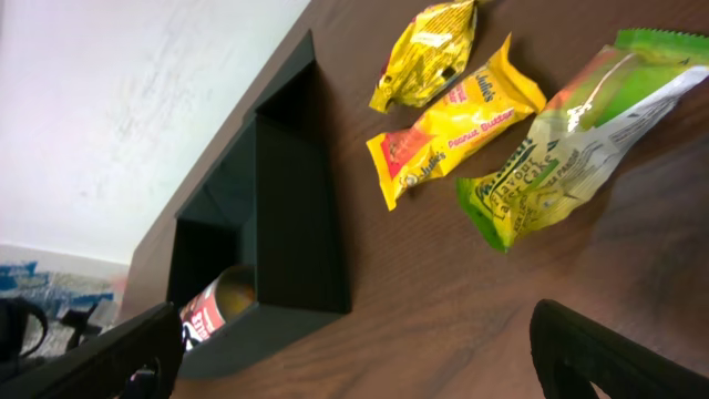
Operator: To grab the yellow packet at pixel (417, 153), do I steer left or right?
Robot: Right
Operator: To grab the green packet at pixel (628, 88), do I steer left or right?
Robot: Right
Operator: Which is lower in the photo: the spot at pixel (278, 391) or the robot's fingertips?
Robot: The spot at pixel (278, 391)
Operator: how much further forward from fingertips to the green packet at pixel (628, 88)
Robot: 0.089m
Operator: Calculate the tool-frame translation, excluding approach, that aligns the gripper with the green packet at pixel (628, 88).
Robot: Right by 0.120m and up by 0.050m
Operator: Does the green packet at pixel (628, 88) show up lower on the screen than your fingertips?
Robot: No
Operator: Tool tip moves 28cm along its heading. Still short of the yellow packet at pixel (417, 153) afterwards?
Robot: No
